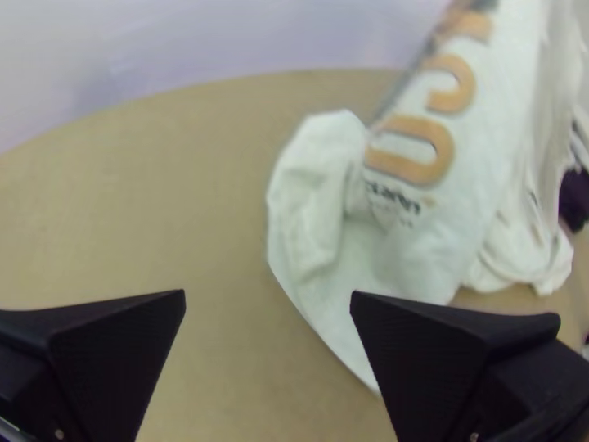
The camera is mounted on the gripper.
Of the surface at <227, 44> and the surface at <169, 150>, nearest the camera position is the surface at <169, 150>.
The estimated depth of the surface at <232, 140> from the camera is 34 centimeters.
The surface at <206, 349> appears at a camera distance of 22 centimeters.
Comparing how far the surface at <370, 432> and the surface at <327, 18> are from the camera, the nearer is the surface at <370, 432>.
